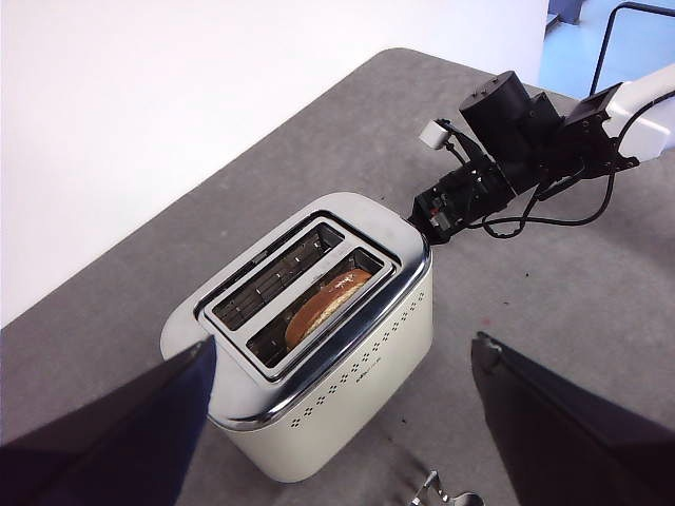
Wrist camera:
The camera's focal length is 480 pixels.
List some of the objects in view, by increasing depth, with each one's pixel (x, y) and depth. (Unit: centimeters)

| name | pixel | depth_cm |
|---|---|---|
| shiny metal object | [250, 399] | 37.5 |
| white toaster | [291, 411] | 37.8 |
| bread slice | [338, 291] | 43.6 |

